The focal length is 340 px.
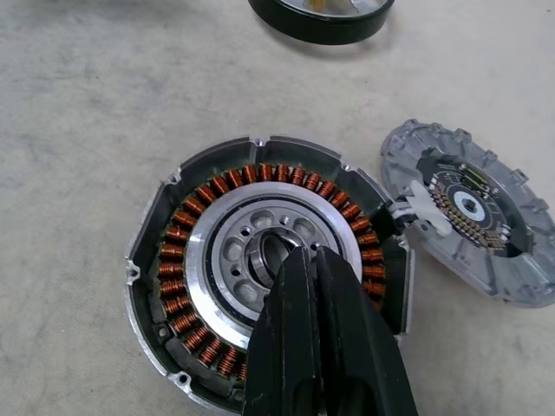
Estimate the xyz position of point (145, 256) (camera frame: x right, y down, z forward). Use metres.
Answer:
(-0.041, 0.016, 0.109)

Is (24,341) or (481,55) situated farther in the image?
(481,55)

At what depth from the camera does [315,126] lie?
16.3 centimetres

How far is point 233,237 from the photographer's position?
0.112 meters

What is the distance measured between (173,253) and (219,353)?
0.034 m

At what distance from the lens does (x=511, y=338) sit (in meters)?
0.133

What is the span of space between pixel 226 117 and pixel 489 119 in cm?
13.8

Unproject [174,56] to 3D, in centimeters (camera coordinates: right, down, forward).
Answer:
(-5.0, -7.6, 17.2)

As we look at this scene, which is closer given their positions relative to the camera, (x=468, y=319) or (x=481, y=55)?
(x=468, y=319)

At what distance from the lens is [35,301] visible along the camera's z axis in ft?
0.383

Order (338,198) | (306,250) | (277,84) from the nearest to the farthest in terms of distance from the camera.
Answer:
(306,250) < (338,198) < (277,84)

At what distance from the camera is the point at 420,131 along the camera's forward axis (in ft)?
0.501

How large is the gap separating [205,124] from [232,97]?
21mm

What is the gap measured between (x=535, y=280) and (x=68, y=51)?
22.5 cm

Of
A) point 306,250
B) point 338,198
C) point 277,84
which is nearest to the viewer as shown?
point 306,250

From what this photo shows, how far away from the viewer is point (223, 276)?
108 millimetres

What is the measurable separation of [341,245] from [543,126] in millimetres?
156

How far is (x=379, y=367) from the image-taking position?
5.8cm

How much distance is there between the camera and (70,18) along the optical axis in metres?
0.175

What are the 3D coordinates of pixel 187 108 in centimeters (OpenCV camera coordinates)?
(-4.0, -4.6, 15.9)

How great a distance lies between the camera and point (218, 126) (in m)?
0.157

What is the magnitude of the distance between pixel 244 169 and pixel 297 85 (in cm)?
7.3

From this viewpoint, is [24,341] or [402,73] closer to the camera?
[24,341]
